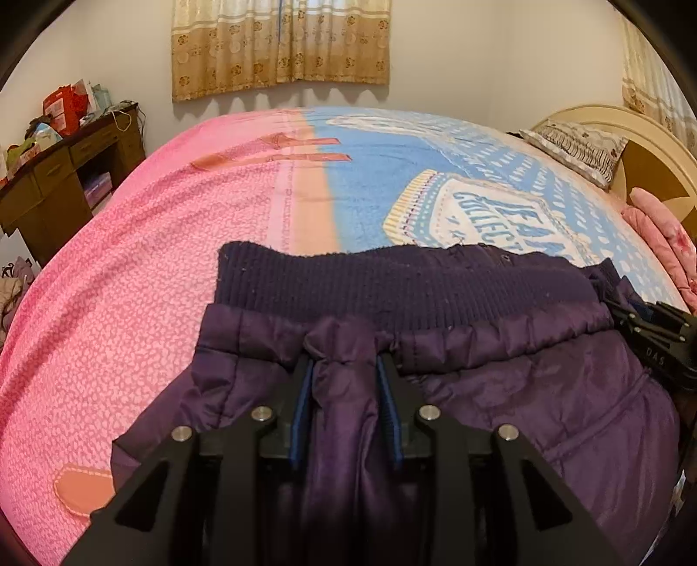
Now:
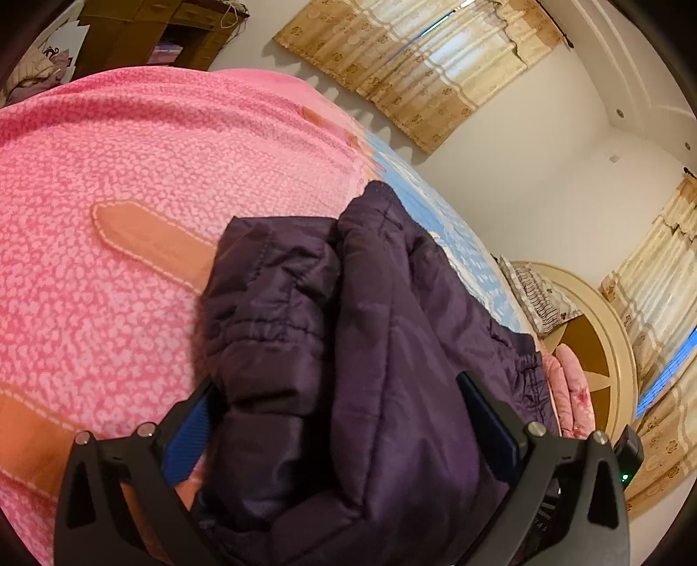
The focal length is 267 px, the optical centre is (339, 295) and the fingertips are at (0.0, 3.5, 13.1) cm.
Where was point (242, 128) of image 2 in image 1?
[112, 280]
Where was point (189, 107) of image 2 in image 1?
[53, 323]
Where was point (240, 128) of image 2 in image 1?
[110, 282]
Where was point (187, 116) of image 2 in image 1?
[60, 330]
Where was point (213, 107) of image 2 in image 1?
[74, 294]
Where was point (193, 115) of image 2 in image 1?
[62, 325]
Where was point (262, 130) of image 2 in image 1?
[131, 259]
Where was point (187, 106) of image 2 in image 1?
[52, 322]
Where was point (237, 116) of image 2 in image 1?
[96, 278]
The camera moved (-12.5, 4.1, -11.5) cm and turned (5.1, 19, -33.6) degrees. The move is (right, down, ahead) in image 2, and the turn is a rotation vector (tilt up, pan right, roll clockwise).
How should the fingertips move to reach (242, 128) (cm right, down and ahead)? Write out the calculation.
Match in image 1: (112, 280)
Lens distortion: too large to triangulate
Depth by eye ~ 21.9 cm
Right of the camera ~ -9.8 cm
Down from the camera ~ -16.9 cm
Offset = (right, down, depth) - fingertips = (-9.8, -16.9, 21.9) - (0.0, 3.5, 13.1) = (-9.8, -20.4, 8.8) cm
If I closed now, would that point be between the fingertips? no
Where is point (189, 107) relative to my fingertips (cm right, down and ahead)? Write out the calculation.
Match in image 1: (53, 323)
Lens distortion: too large to triangulate
Depth by eye ~ 16.7 cm
Right of the camera ~ -13.5 cm
Down from the camera ~ -16.9 cm
Offset = (right, down, depth) - fingertips = (-13.5, -16.9, 16.7) - (0.0, 3.5, 13.1) = (-13.5, -20.4, 3.6) cm
If I closed now, would that point be between the fingertips? no
